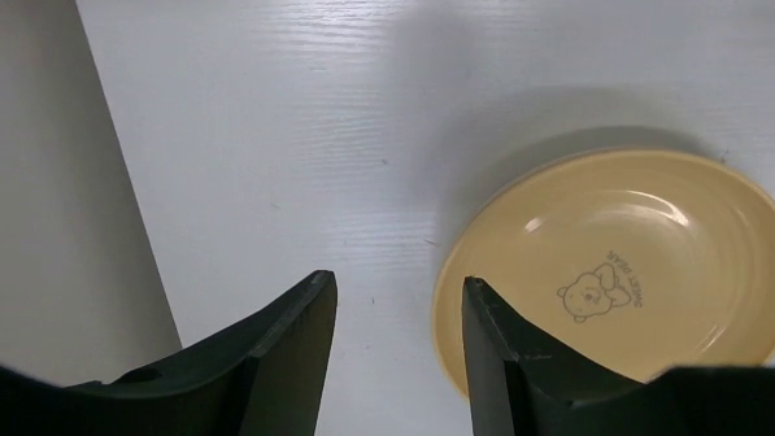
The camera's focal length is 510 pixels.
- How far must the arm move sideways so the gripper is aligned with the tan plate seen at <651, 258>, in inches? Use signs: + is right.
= 5.7
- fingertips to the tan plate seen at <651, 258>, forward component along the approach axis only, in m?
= 0.096
